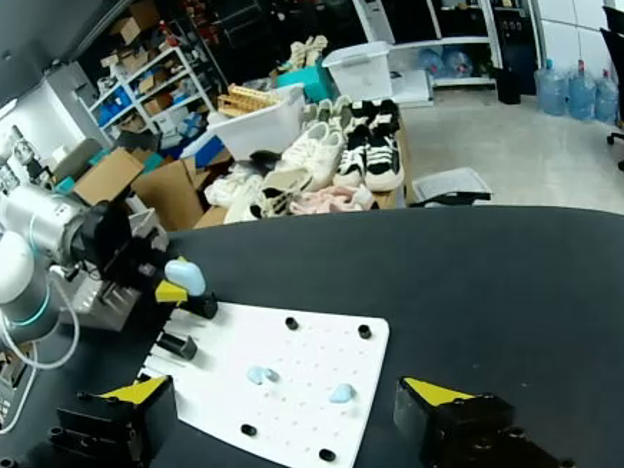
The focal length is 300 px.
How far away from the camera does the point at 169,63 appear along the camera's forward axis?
119.46 inches

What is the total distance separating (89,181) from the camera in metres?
1.185

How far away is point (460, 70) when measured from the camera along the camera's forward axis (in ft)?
7.720

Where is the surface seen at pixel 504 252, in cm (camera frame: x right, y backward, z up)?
(22.1, -29.6, -1.4)

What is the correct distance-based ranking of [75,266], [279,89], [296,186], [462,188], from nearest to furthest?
[75,266]
[296,186]
[279,89]
[462,188]

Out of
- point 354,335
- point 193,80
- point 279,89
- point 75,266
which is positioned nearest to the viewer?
point 354,335

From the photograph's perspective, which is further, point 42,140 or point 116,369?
point 42,140

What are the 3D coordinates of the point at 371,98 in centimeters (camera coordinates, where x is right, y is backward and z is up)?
(28.3, -129.6, 64.0)

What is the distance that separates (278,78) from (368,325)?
4.736ft

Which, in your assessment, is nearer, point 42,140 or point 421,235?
point 421,235

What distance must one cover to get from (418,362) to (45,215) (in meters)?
0.508

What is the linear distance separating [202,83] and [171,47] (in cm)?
61.7

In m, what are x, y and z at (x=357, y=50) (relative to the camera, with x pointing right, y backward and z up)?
(0.240, -1.304, 0.923)

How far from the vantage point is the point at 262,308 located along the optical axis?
0.344m

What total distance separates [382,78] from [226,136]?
2.467 ft

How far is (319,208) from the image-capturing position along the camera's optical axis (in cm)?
74.0

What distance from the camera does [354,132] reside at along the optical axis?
1.007 m

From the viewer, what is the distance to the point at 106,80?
3.263m

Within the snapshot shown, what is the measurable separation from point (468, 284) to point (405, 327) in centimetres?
8.4

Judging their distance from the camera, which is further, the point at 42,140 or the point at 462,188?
the point at 42,140

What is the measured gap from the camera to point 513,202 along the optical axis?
1351mm

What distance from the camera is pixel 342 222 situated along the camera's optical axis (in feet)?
1.394

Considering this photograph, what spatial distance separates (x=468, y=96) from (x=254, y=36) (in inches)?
103.37
